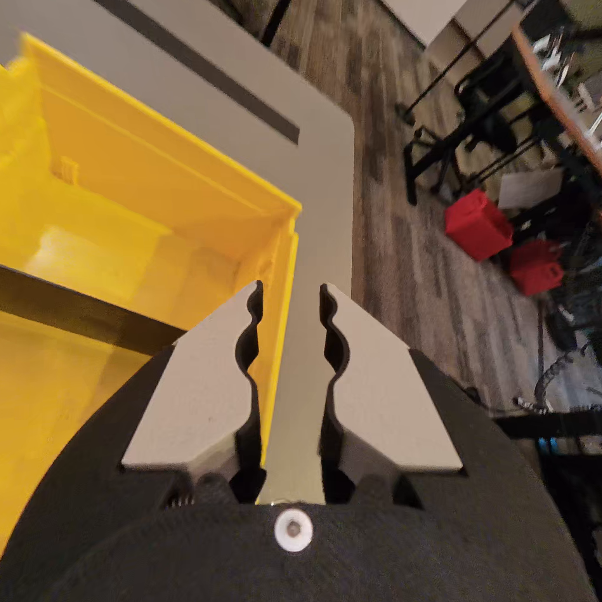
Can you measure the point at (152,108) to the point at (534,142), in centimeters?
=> Approximately 371.5 centimeters.
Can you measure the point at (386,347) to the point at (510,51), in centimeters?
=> Approximately 273.9 centimeters.
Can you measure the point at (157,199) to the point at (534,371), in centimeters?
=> Approximately 290.1 centimeters.
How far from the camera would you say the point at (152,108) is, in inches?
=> Approximately 14.7 inches.
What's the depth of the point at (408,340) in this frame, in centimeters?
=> Approximately 164.4 centimeters.
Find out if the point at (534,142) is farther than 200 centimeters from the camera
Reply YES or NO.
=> YES.
